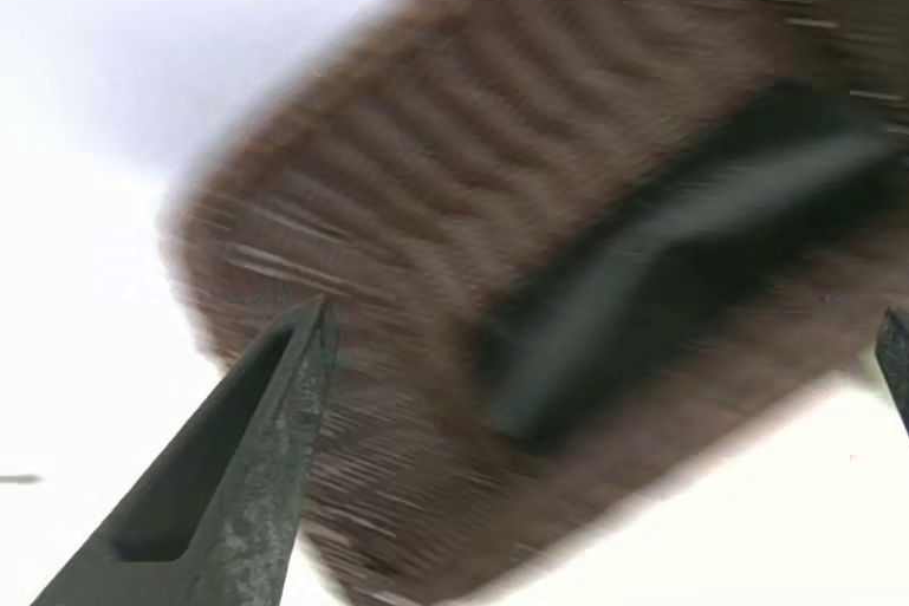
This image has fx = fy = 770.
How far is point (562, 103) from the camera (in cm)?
34.1
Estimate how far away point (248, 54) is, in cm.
28.9
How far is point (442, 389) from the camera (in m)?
0.364
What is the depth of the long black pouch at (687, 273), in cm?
32.7
